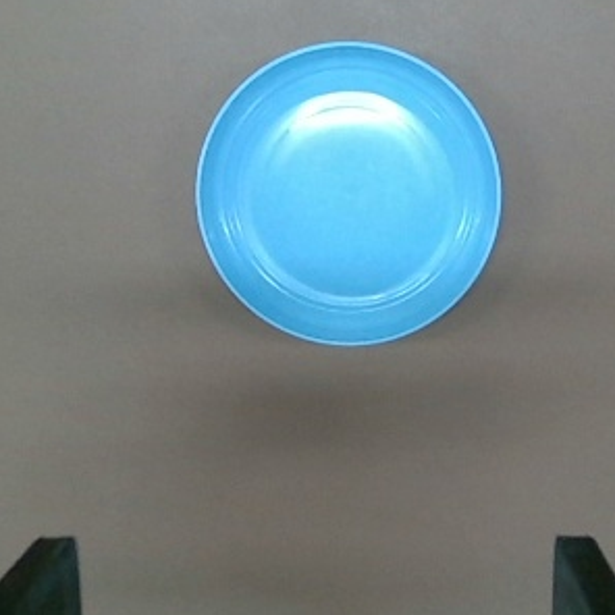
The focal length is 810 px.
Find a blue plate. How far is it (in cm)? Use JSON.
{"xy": [348, 194], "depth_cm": 54.4}
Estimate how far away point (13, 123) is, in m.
0.539
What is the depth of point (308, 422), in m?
0.571
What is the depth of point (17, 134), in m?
0.540
